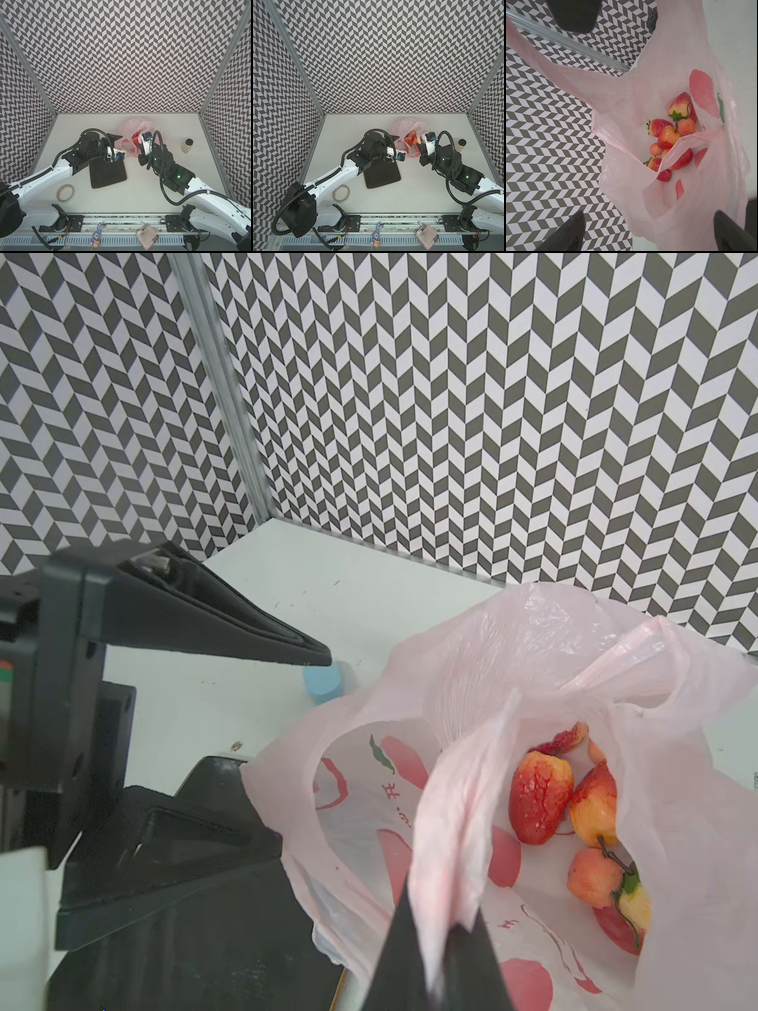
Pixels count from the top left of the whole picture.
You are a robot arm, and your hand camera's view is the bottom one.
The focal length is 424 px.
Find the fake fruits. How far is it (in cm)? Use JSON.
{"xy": [554, 808], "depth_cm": 34.5}
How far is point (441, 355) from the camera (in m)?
0.483
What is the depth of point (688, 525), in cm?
45.1
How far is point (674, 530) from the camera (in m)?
0.461
